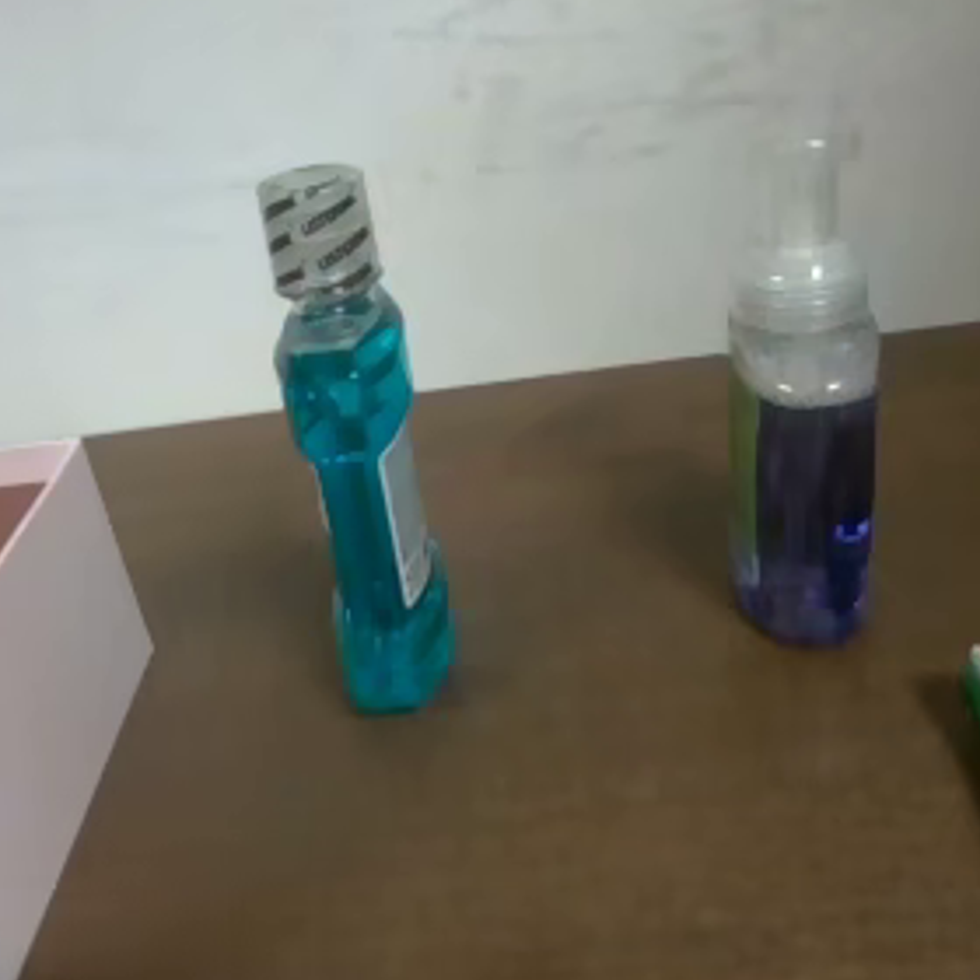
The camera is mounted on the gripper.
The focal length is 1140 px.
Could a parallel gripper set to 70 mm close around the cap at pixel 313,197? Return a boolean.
true
